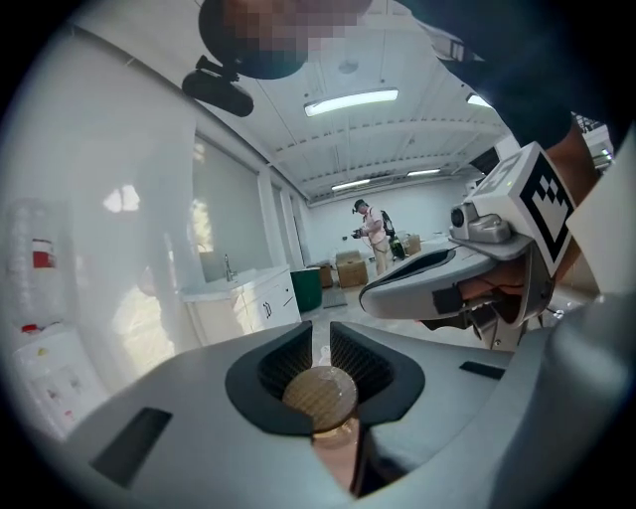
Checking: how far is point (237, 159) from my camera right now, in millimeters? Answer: 2136 mm
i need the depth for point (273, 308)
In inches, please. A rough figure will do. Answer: 52 in
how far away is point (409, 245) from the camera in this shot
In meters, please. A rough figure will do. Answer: 4.71 m
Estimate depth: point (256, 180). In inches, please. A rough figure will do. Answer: 109 in
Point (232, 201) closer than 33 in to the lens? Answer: no
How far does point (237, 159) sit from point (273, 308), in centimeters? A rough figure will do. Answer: 247 cm
